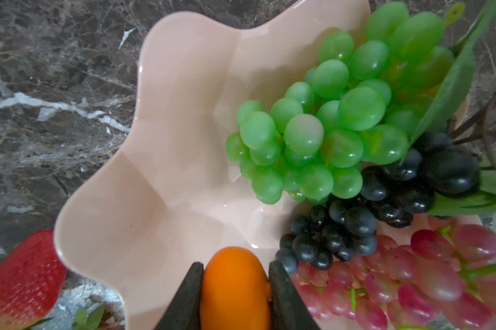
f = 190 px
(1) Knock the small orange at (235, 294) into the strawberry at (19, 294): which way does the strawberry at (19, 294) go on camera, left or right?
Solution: Left
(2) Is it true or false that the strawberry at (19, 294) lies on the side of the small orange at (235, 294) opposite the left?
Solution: False
